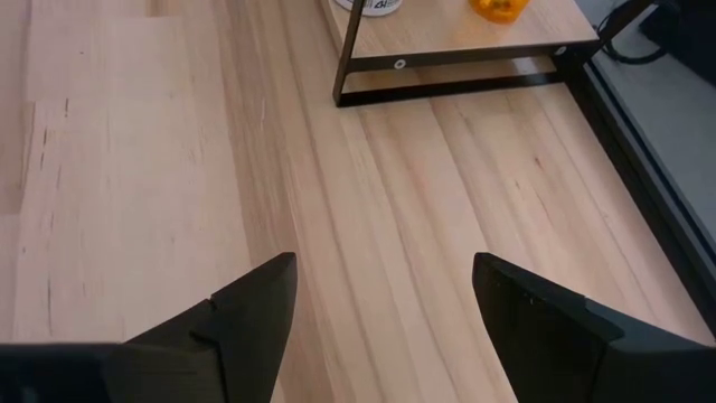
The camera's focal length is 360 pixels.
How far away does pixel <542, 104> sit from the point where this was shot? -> 29.2 centimeters
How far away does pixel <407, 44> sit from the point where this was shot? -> 22.8 centimeters
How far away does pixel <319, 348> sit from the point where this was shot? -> 19.1 centimeters
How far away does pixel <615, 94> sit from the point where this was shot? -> 28.1 centimeters
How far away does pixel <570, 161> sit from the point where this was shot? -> 27.4 centimeters
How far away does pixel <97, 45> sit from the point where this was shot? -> 24.0 centimeters
